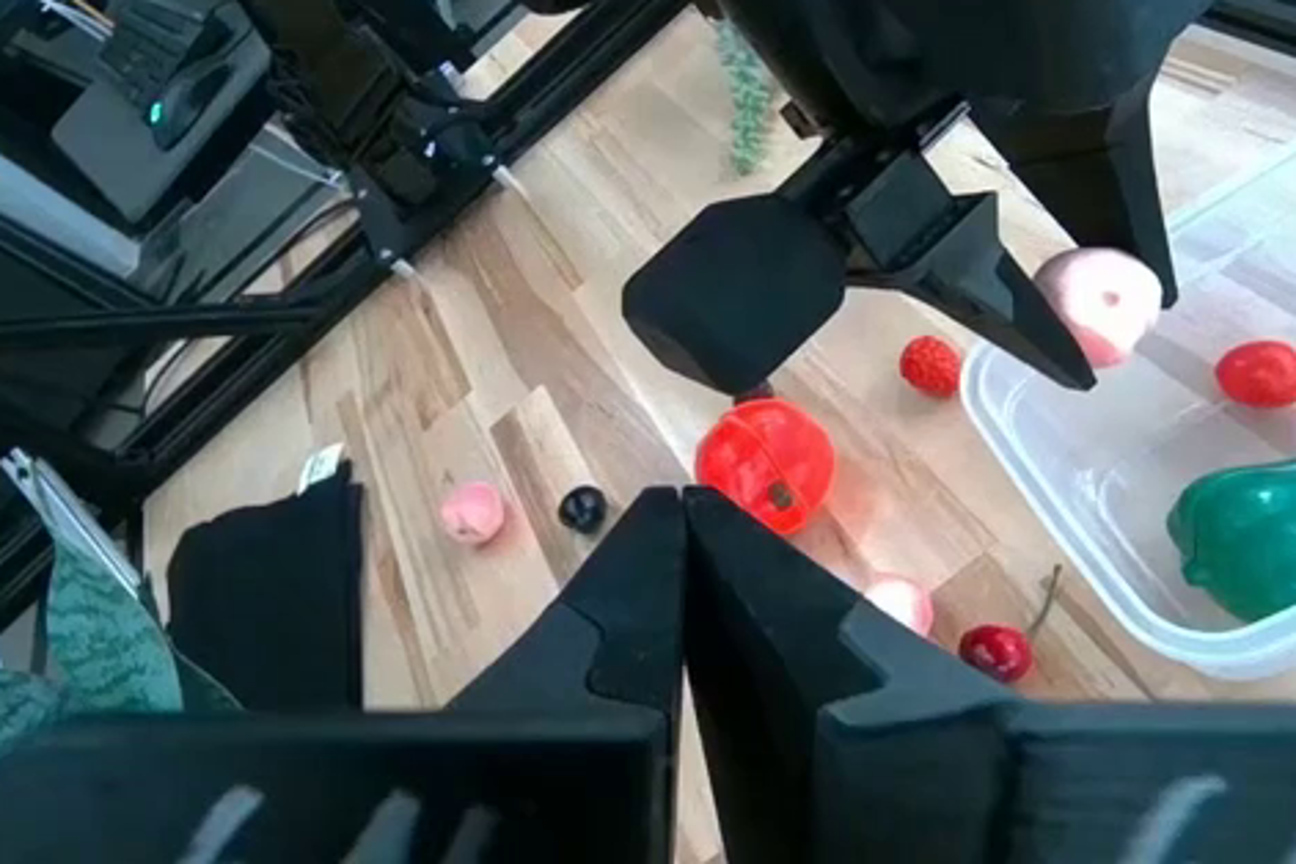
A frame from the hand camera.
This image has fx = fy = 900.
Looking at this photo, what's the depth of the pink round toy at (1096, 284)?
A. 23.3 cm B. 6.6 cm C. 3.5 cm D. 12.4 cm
A
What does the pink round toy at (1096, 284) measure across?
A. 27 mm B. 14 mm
A
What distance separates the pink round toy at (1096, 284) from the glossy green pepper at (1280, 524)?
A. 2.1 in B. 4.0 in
B
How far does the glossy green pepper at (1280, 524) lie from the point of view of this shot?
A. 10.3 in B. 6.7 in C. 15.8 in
A
